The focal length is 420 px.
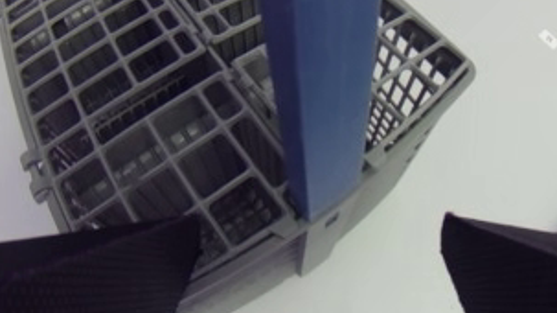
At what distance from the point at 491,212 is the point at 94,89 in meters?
0.229

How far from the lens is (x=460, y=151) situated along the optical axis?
254mm

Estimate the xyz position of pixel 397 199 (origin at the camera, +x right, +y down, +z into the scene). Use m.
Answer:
(0.071, 0.027, 0.243)

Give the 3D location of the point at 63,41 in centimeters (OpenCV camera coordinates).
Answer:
(-8.5, -4.2, 14.3)

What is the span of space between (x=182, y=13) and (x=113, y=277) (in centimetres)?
10.8

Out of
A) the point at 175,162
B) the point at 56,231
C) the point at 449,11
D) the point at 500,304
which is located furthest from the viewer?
the point at 449,11

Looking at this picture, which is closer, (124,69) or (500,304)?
(500,304)

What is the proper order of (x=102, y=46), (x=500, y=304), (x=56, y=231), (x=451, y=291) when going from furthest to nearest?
(x=56, y=231), (x=451, y=291), (x=102, y=46), (x=500, y=304)

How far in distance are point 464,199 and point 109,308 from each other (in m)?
0.223

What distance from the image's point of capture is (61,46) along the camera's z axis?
143mm

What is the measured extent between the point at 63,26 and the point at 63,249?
12.4 cm

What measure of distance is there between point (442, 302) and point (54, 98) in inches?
8.58

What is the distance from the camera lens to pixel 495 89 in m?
0.274

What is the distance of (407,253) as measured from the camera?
22.9 cm

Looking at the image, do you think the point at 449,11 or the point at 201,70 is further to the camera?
the point at 449,11

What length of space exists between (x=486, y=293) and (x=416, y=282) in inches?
5.62

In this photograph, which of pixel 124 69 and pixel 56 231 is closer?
pixel 124 69

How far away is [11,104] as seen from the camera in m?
0.281

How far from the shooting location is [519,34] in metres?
0.297

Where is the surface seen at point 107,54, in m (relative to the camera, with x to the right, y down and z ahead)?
(-0.065, -0.037, 0.145)

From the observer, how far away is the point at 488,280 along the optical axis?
87mm

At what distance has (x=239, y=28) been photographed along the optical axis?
0.487ft

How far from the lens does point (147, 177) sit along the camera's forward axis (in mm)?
123
